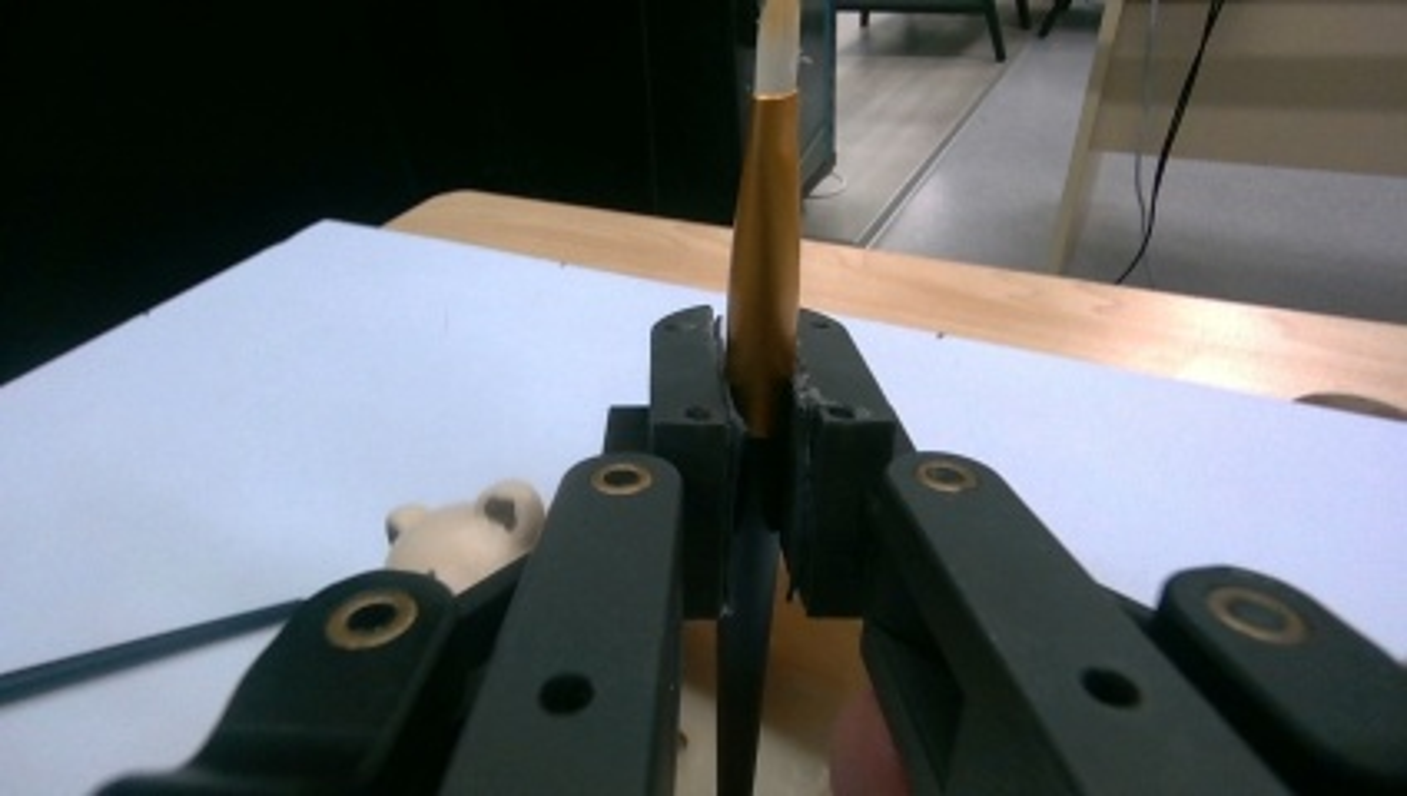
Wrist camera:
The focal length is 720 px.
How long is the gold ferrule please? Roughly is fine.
about 4 cm

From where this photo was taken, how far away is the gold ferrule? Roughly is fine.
about 9 cm

